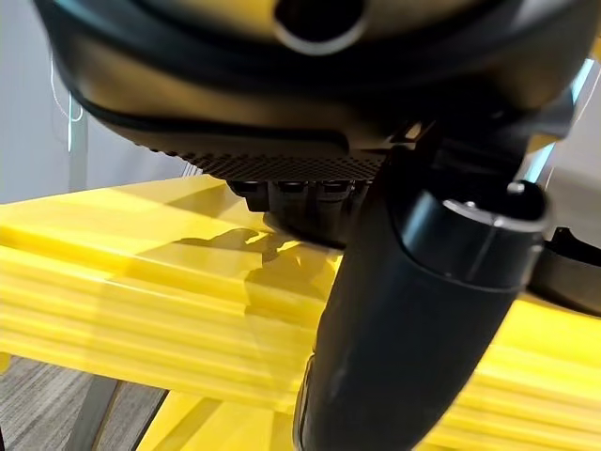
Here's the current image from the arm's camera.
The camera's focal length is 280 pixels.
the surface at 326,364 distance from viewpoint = 79mm.
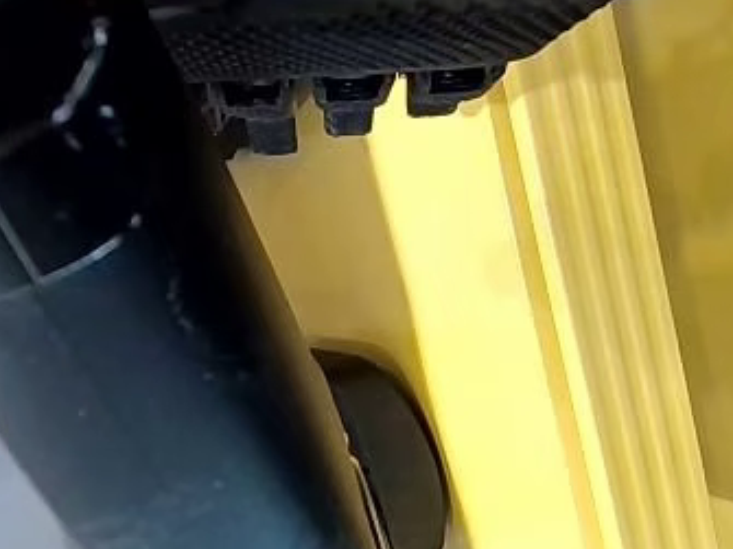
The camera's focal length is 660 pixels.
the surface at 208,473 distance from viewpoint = 67mm.
